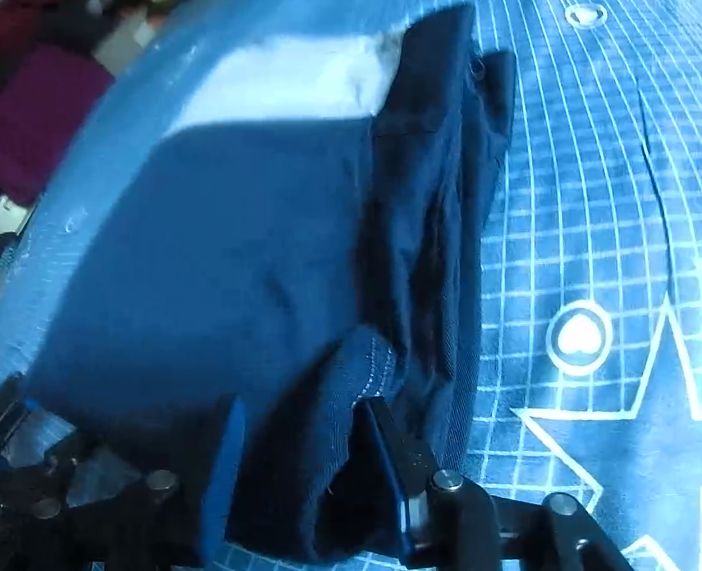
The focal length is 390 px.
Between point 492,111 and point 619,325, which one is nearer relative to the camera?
point 619,325

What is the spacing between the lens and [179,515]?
2.24 inches

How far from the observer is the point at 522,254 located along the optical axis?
0.447 ft

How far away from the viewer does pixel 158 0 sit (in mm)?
974

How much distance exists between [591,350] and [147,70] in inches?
33.88

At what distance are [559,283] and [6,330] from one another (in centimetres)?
58.2

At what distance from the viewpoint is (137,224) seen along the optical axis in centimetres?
20.0

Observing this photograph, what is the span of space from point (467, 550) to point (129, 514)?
2.38 inches

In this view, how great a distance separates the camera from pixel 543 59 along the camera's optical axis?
0.177 metres

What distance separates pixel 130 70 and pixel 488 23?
0.935 m

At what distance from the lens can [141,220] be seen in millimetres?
200

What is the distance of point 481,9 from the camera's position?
0.228 m

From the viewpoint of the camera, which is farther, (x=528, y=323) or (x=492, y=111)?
(x=492, y=111)

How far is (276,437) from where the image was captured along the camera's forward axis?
0.377 ft

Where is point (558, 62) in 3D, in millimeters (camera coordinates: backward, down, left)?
(-171, -123, -118)

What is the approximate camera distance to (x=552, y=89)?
164 mm

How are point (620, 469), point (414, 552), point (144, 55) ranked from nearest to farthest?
point (414, 552), point (620, 469), point (144, 55)

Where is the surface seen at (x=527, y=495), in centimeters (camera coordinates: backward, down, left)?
(-9.9, 6.1, -5.5)

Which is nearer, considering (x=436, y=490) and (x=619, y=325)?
(x=436, y=490)

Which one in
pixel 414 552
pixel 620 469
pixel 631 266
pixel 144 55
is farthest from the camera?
pixel 144 55

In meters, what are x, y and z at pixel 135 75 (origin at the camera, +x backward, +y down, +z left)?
(-0.685, -0.473, 0.449)

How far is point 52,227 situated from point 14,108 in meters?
0.869

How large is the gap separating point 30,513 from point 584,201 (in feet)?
0.620
